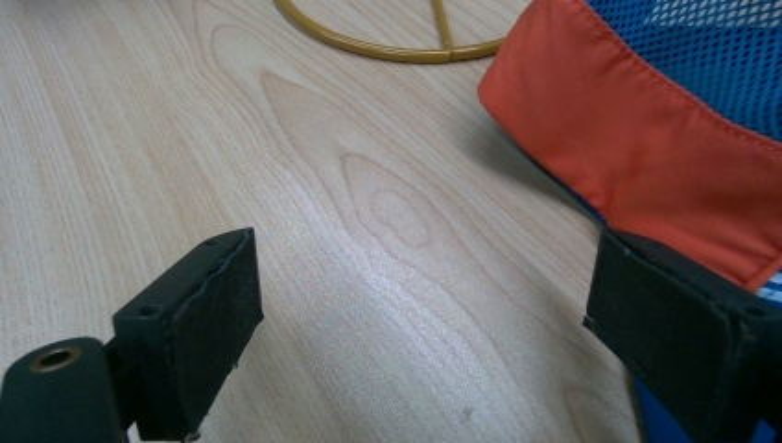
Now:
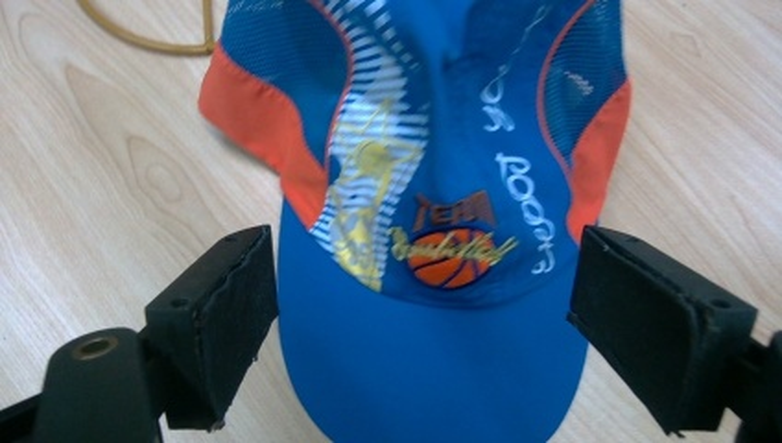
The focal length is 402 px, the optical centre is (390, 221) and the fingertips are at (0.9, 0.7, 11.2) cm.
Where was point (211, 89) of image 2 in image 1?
[526, 60]
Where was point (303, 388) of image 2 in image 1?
out of view
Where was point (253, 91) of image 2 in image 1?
[602, 61]
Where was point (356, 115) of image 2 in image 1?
out of view
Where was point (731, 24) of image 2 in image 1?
out of view
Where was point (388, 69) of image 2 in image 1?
out of view
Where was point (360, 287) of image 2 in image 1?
out of view
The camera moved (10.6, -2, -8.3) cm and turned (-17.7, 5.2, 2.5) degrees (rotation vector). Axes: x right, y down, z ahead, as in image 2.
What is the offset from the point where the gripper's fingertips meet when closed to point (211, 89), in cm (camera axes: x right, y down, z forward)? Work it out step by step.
Match in image 1: (526, 60)
Lens distortion: small
Corrected for the turn = (526, 60) rotated by (17.7, -5.2, -2.5) degrees = (498, -109)
Shift in x = 498 - 211 = 287 px
Pixels from centre = 498 - 390 = 108 px
Depth = (focal length * move right - pixels from centre * move ahead) / shift = (402 * 10.6 - 108 * (-8.3)) / 287 = (4261.2 - (-896.4)) / 287 = 5157.6 / 287 = 18.0 cm
Right of the camera = (x - centre x) * depth / focal length = (211 - 390) * 18.0 / 402 = -8.0 cm
Down from the camera = (y - centre y) * depth / focal length = (89 - 221) * 18.0 / 402 = -5.9 cm
From the fingertips = (right, down, depth) - fingertips = (-8.0, -5.9, 18.0) - (0.9, 0.7, 11.2) = (-8.9, -6.6, 6.8) cm
If I closed now, would that point be between the fingertips? no
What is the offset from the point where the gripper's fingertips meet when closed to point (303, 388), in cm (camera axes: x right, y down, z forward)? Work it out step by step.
Match in image 1: out of view, so can't triangulate
Depth by eye ≈ 17.9 cm
Right of the camera = (x - centre x) * depth / focal length = (303 - 390) * 17.9 / 402 = -3.9 cm
Down from the camera = (y - centre y) * depth / focal length = (388 - 221) * 17.9 / 402 = 7.4 cm
From the fingertips = (right, down, depth) - fingertips = (-3.9, 7.4, 17.9) - (0.9, 0.7, 11.2) = (-4.8, 6.7, 6.7) cm
If I closed now, would that point be between the fingertips? no
